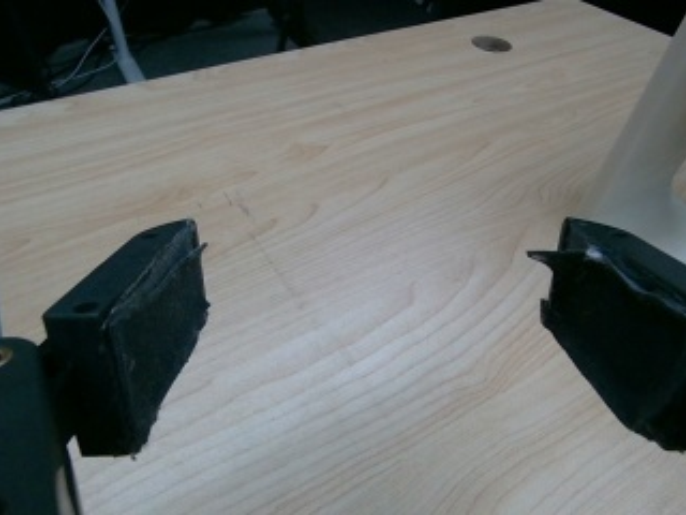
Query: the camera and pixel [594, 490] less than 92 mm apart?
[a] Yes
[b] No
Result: b
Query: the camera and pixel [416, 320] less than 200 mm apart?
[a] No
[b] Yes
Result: a
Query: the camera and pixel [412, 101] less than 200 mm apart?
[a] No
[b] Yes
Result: a
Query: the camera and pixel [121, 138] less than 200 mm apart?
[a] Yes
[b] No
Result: b
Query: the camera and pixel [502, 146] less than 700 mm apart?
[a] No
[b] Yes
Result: b
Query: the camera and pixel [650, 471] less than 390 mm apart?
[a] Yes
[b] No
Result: a
